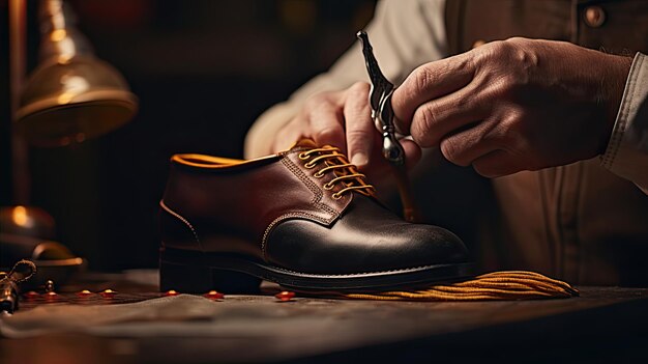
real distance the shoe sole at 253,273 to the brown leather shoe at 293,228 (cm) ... 8
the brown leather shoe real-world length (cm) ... 28
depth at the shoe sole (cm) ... 133
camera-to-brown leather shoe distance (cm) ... 128
